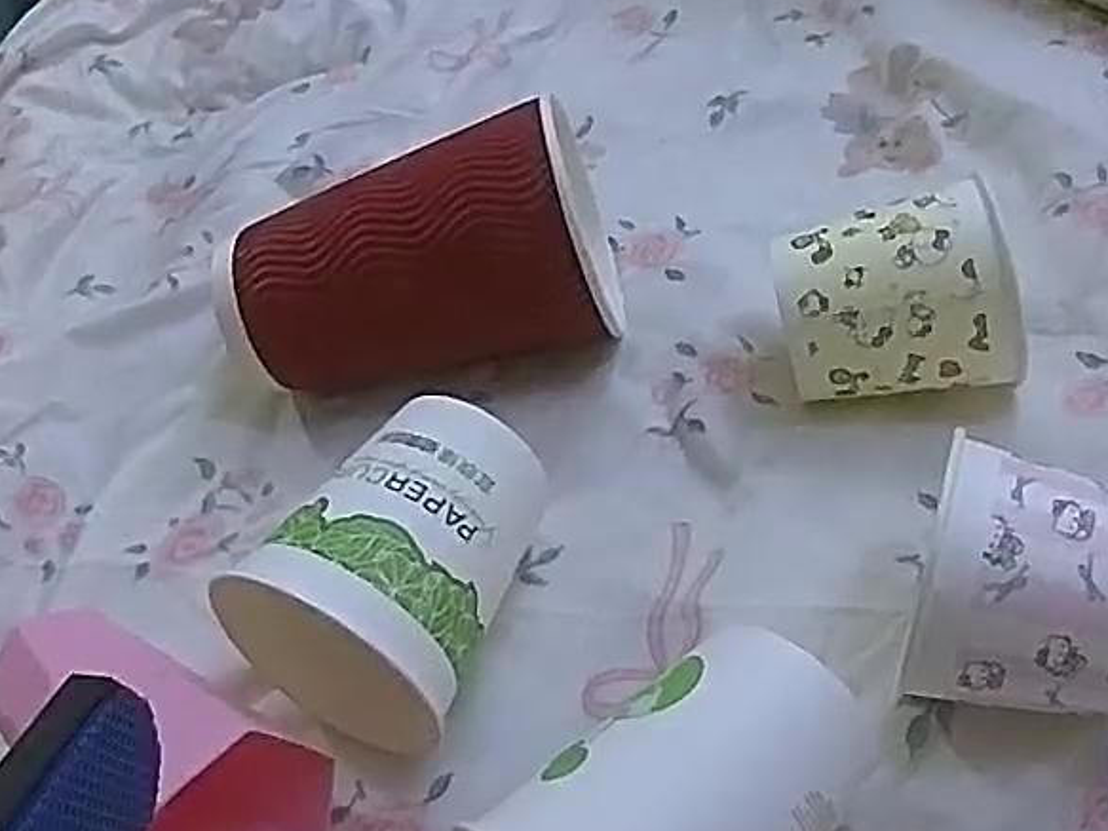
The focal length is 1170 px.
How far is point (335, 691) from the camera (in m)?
0.291
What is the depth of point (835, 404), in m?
0.363
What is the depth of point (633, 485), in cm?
35.6
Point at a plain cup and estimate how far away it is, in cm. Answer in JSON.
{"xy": [666, 830], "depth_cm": 22.0}
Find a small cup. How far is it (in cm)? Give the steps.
Location: (897, 288)
Endpoints: (779, 316), (1014, 279)
Span in the image = sqrt((1014 - 779)^2 + (316 - 279)^2) = 238 px
Actual span ≈ 7.0 cm
Depth = focal length * actual span / span in the image = 1170 * 7.0 / 238 = 34.4 cm
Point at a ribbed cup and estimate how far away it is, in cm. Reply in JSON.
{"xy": [419, 269], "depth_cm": 36.0}
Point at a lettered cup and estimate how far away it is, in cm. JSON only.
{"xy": [381, 582], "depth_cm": 27.4}
